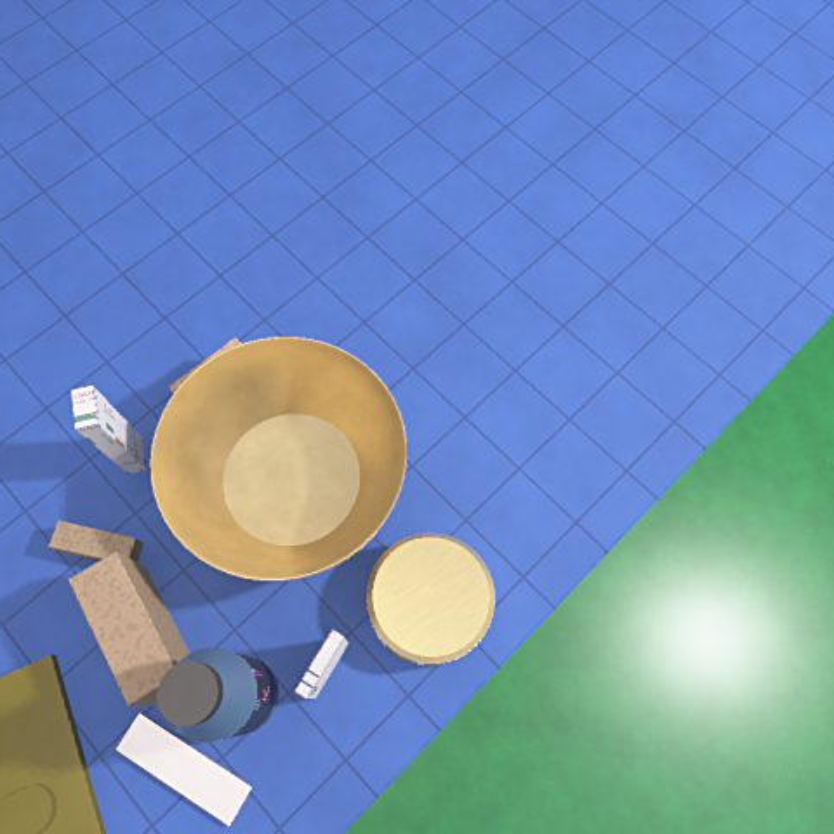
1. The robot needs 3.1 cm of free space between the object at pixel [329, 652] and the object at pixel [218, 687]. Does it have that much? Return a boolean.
false
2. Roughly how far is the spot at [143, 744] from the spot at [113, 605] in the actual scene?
9.9 cm
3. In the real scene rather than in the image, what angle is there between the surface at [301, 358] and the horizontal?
69°
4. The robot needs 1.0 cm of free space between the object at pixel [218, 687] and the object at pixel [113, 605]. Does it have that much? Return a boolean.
false
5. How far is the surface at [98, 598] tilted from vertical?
90°
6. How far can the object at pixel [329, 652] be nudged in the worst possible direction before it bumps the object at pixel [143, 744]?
6.5 cm
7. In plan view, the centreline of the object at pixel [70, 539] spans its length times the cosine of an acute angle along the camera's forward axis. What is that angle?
82°
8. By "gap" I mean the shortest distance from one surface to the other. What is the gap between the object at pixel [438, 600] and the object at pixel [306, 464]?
1.7 cm
